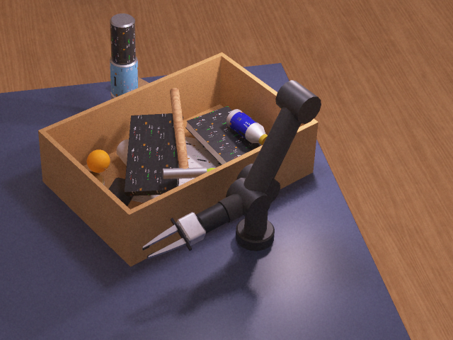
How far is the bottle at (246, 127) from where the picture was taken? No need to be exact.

3.1 meters

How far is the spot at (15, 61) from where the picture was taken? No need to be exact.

4.6 meters

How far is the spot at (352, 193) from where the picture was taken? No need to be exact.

4.1 meters

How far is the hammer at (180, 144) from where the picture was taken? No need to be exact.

3.0 meters

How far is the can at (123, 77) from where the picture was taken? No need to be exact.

3.1 meters

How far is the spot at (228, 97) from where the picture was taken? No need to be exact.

3.3 meters

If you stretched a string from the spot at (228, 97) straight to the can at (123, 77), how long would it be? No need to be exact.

0.3 meters

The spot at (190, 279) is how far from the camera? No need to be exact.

2.8 meters

